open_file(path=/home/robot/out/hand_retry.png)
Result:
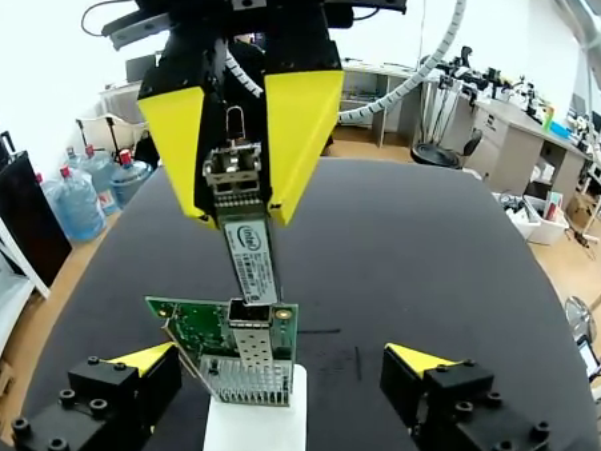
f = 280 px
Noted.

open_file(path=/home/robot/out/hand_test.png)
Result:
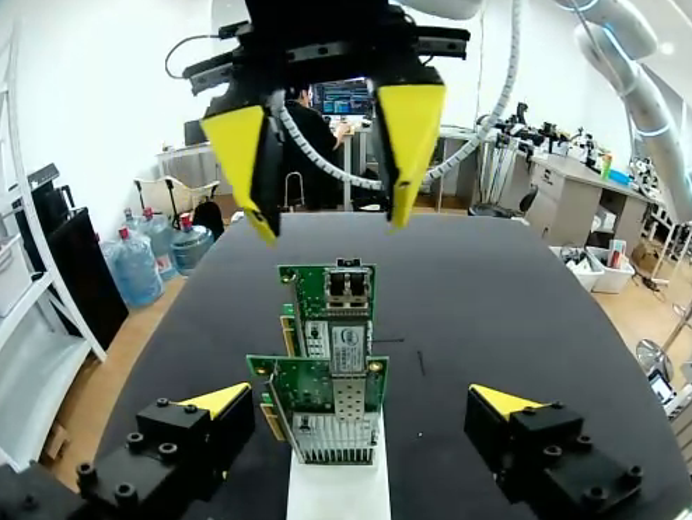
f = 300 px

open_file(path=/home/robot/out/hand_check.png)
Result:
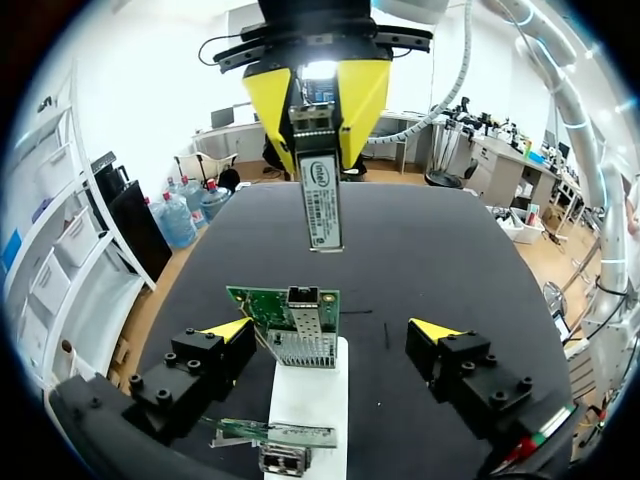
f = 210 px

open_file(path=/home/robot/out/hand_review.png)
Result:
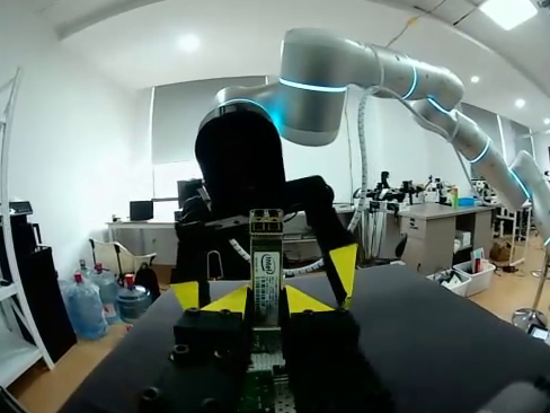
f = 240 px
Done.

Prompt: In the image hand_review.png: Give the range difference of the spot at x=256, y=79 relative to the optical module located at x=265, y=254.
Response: The spot at x=256, y=79 is 2807 millimeters farther back.

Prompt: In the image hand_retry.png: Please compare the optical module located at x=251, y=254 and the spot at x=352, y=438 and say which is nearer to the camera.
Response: The optical module located at x=251, y=254 is closer.

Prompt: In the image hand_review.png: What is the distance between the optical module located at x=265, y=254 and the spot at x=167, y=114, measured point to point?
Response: My estimate is 3394 millimeters.

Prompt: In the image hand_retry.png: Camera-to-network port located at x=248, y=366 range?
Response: I'd estimate 133 millimeters.

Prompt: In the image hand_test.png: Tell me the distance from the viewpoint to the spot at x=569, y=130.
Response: Roughly 2202 millimeters.

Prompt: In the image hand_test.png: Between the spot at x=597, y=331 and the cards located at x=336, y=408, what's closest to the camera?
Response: Going with the cards located at x=336, y=408.

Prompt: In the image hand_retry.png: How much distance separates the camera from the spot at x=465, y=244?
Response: Roughly 363 millimeters from the viewpoint.

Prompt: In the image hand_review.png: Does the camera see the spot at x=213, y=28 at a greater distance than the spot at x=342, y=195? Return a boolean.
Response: False

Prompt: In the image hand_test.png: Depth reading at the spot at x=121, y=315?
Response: That's 1360 millimeters.

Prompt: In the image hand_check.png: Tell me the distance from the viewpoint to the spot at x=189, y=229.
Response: Close to 1465 millimeters.

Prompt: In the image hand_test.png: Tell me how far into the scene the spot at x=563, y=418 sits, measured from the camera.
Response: About 55 millimeters.

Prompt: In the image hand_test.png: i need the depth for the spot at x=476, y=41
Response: About 2102 millimeters from the camera.

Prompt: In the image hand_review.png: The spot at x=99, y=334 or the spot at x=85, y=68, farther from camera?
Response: Looks like the spot at x=85, y=68.

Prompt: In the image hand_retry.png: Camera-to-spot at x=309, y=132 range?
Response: Its depth is about 88 millimeters.

